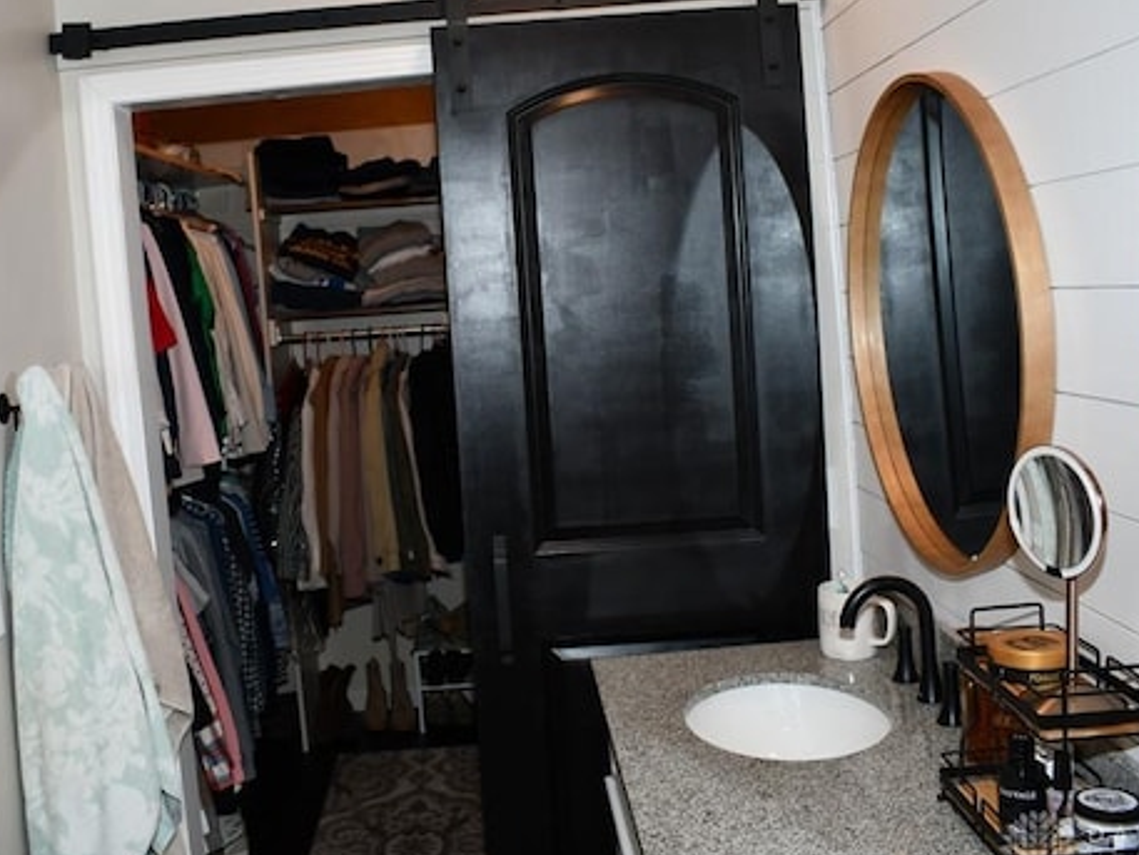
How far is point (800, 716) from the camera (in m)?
1.656
